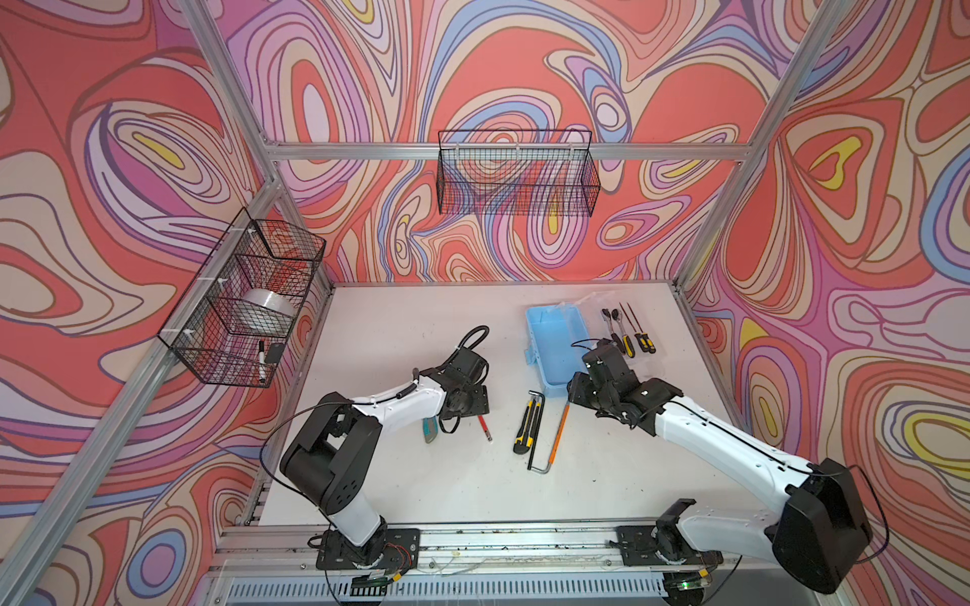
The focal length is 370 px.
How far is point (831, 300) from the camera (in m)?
0.723
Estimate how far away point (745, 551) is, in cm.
53.0
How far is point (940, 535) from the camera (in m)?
0.552
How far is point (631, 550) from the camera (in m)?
0.744
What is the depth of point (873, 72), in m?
0.652
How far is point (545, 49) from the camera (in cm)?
79.0
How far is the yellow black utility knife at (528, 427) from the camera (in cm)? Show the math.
Physical size ~ 13.8 cm
Endpoints: (520, 454), (535, 400)
Size in the image = sqrt((535 - 520)**2 + (454 - 400)**2) = 56 px
Distance from the camera = focal length * physical size / size in the image = 370 * 13.8 / 56 = 91.2 cm
